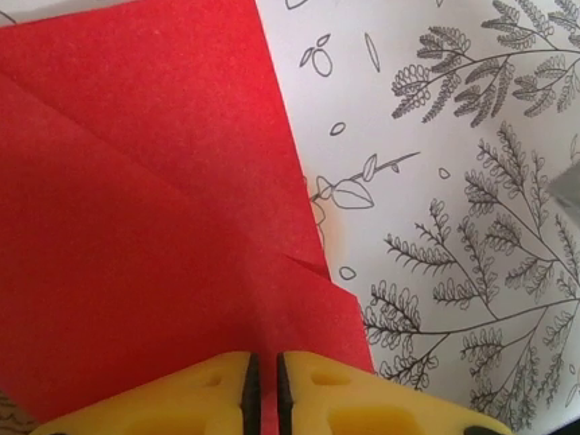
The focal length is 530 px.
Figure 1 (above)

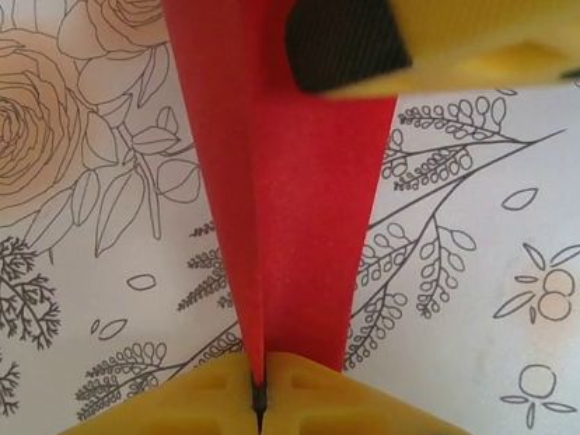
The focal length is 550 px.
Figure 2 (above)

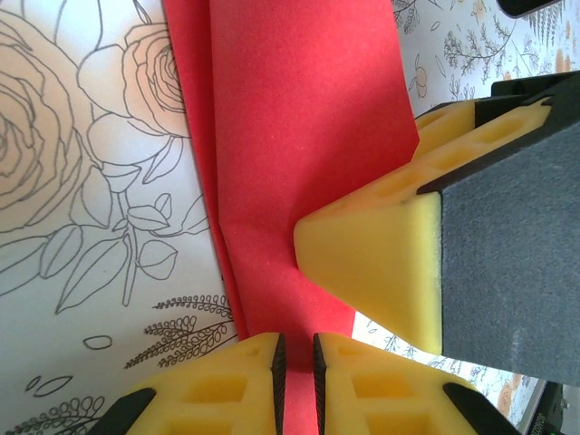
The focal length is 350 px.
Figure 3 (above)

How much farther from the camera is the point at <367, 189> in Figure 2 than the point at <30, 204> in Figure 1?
3.1 cm
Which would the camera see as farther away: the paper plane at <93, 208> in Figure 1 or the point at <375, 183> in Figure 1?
The point at <375, 183> in Figure 1
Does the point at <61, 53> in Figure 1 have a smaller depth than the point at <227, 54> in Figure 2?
Yes
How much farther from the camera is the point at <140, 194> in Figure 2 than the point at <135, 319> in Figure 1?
2.4 cm
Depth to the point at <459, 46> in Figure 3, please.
18.8 cm
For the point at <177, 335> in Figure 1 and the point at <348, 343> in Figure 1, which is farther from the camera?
The point at <348, 343> in Figure 1
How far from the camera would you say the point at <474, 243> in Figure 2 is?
9.9 cm
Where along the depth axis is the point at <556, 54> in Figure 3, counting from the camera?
34.5 cm
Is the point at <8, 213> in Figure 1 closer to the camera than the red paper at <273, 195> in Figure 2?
Yes
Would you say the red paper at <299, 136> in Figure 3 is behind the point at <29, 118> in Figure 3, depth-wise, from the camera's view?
Yes
